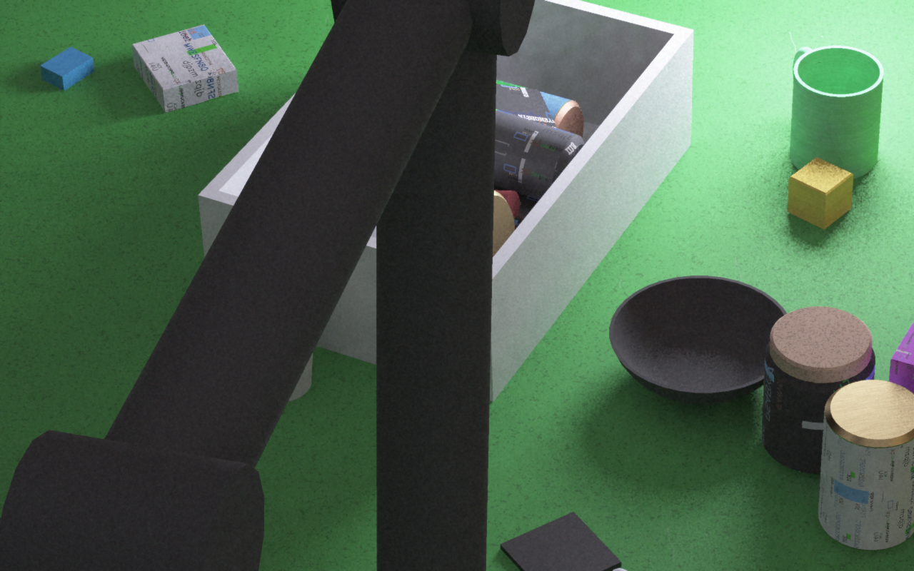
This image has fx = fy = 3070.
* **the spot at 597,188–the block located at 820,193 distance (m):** 0.20
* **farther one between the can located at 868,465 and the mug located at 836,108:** mug
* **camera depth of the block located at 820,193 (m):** 2.55
